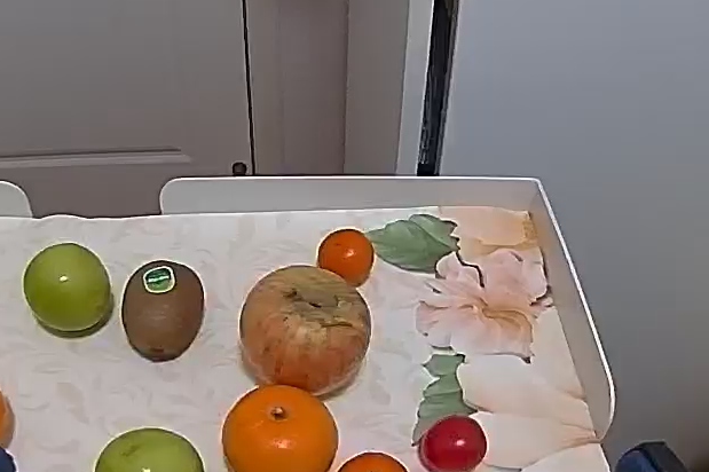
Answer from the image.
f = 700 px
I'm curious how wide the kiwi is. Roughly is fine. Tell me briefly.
Maybe 2 in.
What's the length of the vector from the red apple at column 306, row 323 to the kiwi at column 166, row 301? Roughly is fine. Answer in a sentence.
That's roughly 4 in.
